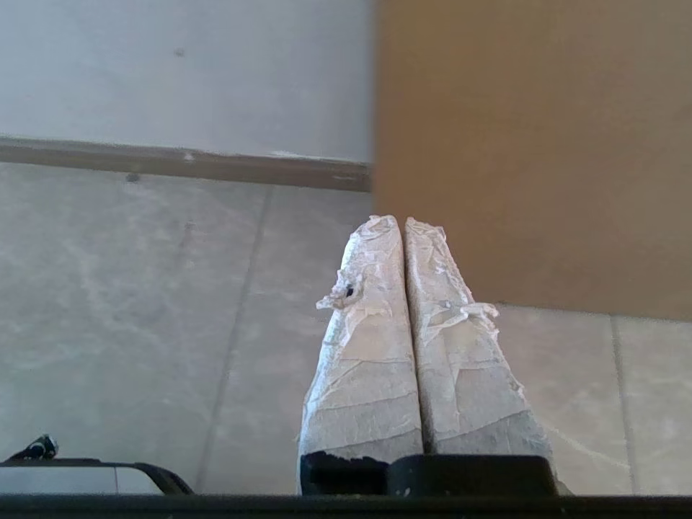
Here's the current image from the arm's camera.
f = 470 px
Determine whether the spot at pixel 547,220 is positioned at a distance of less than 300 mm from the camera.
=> nope
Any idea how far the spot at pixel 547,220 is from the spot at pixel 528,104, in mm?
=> 185 mm
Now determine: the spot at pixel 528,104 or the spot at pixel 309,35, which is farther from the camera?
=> the spot at pixel 309,35
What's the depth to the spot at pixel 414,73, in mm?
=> 368 mm
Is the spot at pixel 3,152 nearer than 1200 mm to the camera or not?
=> yep
